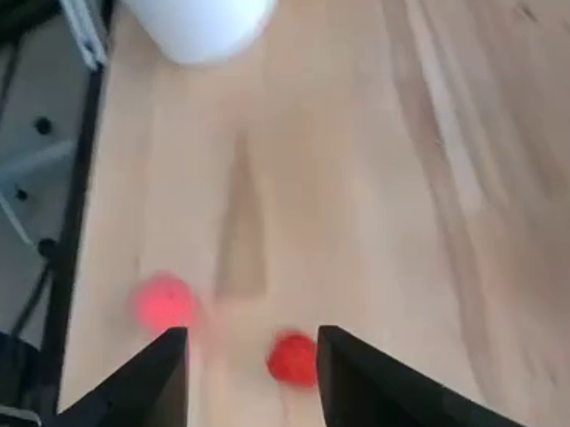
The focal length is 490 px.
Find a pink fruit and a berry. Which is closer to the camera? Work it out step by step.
Pink fruit: pixel (166, 304), depth ~ 25.3 cm
Berry: pixel (292, 357), depth ~ 20.8 cm
Comparison: 20.8 < 25.3
Closer: berry
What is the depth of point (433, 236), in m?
0.22
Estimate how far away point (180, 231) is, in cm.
29.6
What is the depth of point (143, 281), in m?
0.29
